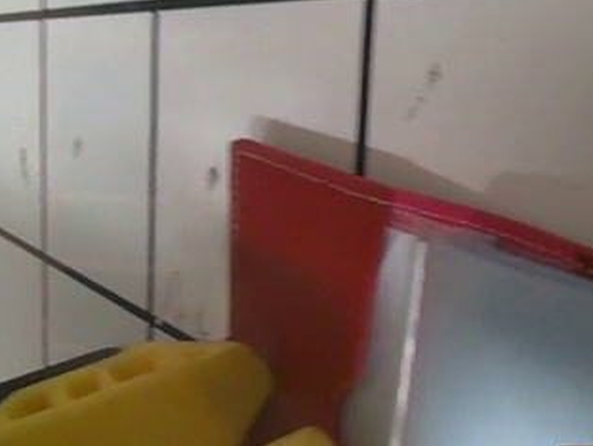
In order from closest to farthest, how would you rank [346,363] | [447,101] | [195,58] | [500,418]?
[500,418], [447,101], [346,363], [195,58]

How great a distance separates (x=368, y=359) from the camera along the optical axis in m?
0.159

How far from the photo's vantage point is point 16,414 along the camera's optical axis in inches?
6.94

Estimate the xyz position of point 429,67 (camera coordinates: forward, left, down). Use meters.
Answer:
(0.146, -0.026, -0.031)

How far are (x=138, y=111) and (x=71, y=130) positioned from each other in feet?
0.196

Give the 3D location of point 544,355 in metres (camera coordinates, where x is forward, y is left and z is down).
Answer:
(0.114, -0.039, 0.021)

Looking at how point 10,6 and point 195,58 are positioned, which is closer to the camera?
point 195,58

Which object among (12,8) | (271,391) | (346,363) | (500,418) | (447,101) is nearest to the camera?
(500,418)

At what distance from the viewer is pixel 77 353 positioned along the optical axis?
1.024 ft

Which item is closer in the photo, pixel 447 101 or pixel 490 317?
pixel 490 317

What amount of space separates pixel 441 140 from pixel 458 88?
0.035 feet

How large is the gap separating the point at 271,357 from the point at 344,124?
0.062 meters

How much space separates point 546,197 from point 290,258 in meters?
0.070

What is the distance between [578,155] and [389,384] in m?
0.061

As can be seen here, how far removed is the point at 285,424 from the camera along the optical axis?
0.188 metres

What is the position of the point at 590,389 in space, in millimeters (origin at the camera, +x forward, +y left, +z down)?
(107, -44, 25)

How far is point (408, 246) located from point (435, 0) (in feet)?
0.158

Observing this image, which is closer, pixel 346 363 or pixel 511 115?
pixel 511 115

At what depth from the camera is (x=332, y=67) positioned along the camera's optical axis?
0.171 m

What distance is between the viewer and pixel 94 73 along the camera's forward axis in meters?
0.279

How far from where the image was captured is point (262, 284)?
0.192 metres

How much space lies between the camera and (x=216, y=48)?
0.691ft

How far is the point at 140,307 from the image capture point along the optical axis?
0.858ft
